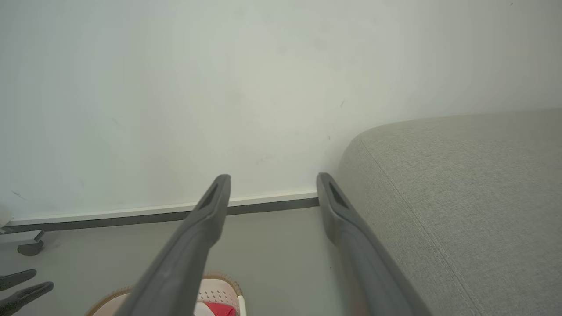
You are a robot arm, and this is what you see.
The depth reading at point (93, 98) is 516 mm.
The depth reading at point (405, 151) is 360 mm.
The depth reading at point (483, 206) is 238 mm.
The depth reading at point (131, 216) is 720 mm.
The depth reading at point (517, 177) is 252 mm.
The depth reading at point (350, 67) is 501 mm.
